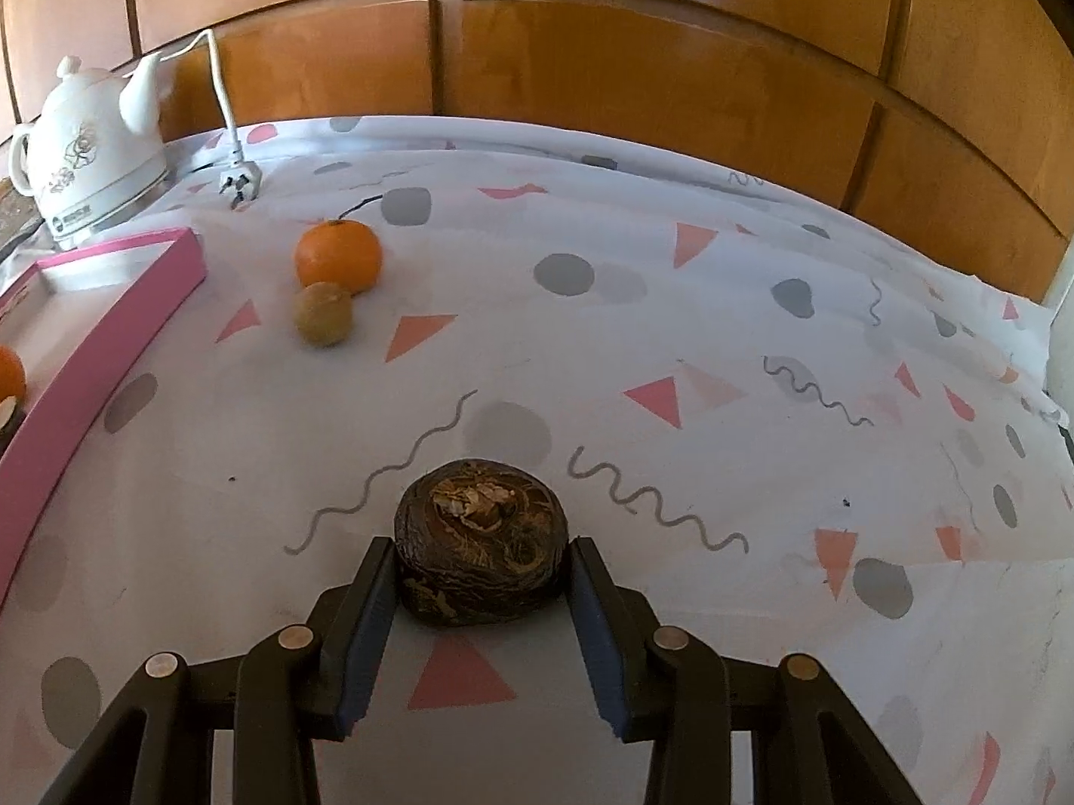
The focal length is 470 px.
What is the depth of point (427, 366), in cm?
17.6
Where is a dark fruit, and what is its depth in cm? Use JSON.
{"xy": [481, 548], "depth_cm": 10.6}
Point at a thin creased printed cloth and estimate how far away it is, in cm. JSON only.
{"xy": [643, 367], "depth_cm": 18.2}
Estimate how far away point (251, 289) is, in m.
0.201
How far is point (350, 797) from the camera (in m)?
0.080
